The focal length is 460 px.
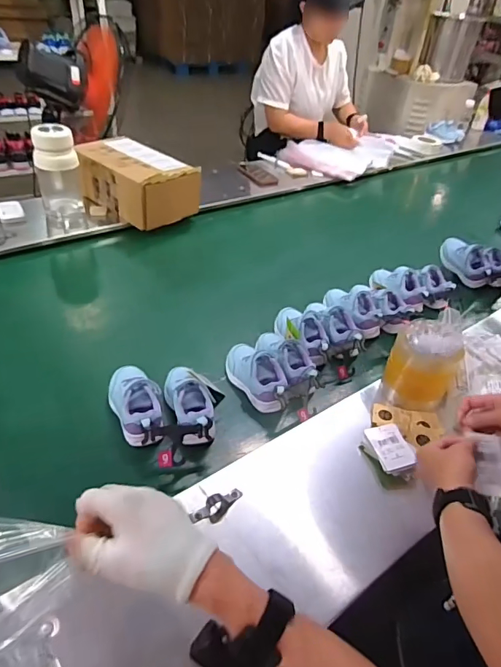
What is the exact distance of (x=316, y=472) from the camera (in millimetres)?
668

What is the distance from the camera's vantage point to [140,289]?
105.5 cm

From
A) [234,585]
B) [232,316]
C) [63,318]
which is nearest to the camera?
[234,585]

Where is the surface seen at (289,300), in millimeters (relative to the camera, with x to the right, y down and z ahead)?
(92, -72, 1078)

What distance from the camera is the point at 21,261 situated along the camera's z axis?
1040 millimetres

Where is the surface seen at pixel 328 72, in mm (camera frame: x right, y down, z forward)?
(299, -989, 1855)

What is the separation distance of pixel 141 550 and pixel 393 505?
402mm

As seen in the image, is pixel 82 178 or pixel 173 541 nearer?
pixel 173 541

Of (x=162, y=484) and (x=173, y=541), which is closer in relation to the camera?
(x=173, y=541)

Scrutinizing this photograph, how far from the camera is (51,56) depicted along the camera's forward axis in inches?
59.24

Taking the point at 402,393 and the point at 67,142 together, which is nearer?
the point at 402,393

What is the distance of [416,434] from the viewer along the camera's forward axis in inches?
28.25

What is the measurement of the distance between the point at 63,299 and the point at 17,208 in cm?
36.0

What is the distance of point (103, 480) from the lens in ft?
2.08

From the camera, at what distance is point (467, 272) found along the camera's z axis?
1145mm

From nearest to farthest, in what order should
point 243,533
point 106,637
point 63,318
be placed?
point 106,637, point 243,533, point 63,318

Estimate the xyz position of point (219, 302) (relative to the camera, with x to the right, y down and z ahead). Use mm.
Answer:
(-72, -68, 1064)

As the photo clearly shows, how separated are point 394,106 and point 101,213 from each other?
5.308 ft

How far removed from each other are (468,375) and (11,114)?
2.18 metres

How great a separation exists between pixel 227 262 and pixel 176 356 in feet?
1.33

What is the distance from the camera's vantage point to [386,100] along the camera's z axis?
2.29 meters

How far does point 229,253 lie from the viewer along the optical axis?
1.23 m

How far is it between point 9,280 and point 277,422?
655 mm
